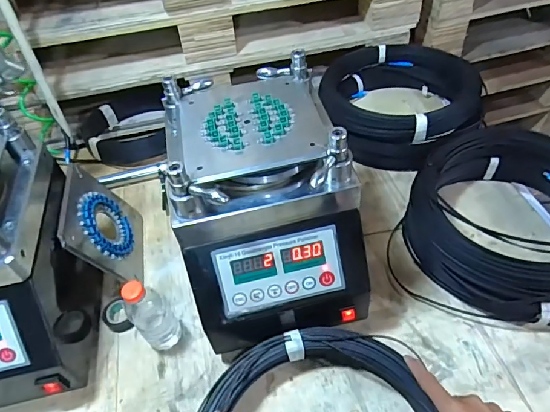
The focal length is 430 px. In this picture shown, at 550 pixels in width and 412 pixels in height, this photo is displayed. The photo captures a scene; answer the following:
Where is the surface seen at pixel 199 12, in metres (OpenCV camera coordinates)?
(-0.158, -0.404, 0.889)

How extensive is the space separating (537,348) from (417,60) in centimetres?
63.8

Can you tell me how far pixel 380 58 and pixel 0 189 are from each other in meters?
0.774

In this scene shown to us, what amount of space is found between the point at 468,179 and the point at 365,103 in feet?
0.978

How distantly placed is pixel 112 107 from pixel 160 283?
531 mm

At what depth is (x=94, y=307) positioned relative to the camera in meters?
0.664

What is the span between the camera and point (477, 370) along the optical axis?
0.562 m

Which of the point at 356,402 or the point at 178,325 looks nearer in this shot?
the point at 356,402

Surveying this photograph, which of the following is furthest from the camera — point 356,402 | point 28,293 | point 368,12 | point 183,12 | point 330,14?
point 330,14

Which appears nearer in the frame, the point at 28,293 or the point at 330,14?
the point at 28,293

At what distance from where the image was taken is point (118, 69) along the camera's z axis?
0.982 m

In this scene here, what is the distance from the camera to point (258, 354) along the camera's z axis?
0.542 metres

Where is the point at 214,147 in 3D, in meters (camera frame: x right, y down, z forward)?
(-0.070, -0.068, 0.494)

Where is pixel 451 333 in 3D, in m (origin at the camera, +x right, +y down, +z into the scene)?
(0.247, 0.179, 0.598)

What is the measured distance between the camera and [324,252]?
0.524 m

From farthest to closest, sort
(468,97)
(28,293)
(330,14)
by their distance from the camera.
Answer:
(330,14) > (468,97) > (28,293)

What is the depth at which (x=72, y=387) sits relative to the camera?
1.839 ft

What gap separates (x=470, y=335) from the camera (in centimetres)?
59.1

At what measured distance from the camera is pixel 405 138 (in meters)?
0.779

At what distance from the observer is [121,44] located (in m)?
1.067

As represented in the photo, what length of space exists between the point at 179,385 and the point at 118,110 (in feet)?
2.292

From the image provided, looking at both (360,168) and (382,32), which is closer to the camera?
(360,168)

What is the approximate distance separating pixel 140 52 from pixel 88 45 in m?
0.128
